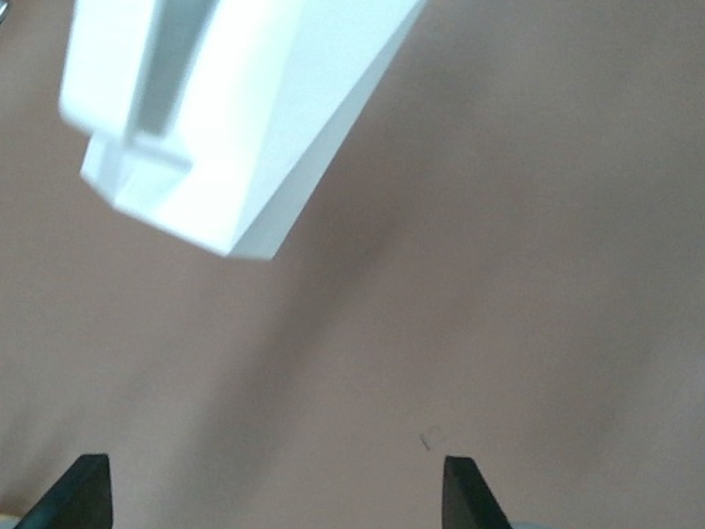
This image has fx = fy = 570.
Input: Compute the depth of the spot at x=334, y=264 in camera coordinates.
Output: 24.4 inches.
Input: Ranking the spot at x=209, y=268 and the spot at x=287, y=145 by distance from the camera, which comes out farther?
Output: The spot at x=209, y=268.
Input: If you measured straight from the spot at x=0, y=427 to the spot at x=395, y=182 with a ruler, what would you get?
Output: 19.7 inches.
